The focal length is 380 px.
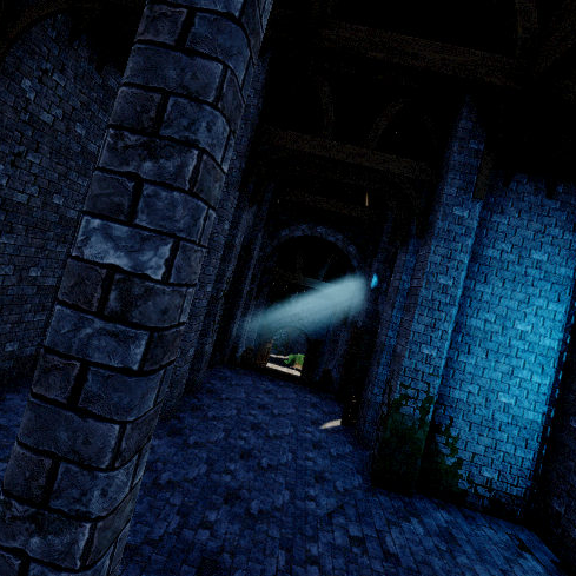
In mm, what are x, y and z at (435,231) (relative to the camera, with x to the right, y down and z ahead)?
(3105, -1220, 7959)

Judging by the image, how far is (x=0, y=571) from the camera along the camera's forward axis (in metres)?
1.63

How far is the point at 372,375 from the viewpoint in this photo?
10.2 m

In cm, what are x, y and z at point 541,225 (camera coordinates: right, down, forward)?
(544, -137, 815)

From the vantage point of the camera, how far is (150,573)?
14.7ft

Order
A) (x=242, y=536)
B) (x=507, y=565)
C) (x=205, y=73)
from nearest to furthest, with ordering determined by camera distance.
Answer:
(x=205, y=73), (x=242, y=536), (x=507, y=565)

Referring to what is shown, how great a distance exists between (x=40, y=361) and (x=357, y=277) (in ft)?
51.7

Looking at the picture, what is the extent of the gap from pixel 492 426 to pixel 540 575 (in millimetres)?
2362

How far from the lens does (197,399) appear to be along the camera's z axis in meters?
9.95

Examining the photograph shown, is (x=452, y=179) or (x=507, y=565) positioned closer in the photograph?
(x=507, y=565)

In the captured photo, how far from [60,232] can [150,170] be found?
7.73 meters

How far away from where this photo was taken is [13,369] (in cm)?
788

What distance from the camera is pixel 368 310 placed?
45.0ft

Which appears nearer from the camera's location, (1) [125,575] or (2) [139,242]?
(2) [139,242]

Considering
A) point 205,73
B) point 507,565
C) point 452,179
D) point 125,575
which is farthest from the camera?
point 452,179

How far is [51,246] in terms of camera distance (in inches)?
308

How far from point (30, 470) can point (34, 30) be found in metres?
7.20

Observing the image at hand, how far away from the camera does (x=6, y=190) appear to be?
626 centimetres

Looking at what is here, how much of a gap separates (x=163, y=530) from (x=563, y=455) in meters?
7.38

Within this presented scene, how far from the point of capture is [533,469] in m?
8.21

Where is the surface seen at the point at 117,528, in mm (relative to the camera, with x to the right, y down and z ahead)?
(-793, 1103, 1837)

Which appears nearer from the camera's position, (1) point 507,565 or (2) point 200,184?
(2) point 200,184

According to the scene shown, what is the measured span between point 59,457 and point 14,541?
38 centimetres
